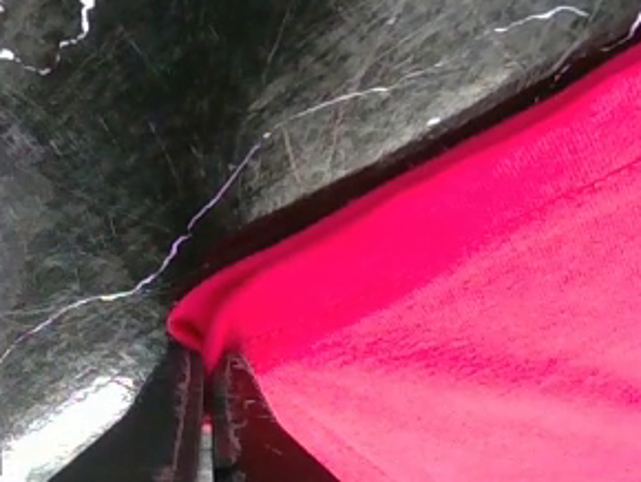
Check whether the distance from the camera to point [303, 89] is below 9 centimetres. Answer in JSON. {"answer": false}
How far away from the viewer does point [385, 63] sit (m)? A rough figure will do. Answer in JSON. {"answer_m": 0.12}
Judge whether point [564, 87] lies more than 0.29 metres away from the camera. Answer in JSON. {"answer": false}
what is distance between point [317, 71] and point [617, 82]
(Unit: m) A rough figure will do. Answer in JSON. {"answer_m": 0.04}
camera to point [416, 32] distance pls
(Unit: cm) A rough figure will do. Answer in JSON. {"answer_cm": 12}
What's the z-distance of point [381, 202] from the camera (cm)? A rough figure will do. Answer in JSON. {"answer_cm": 13}
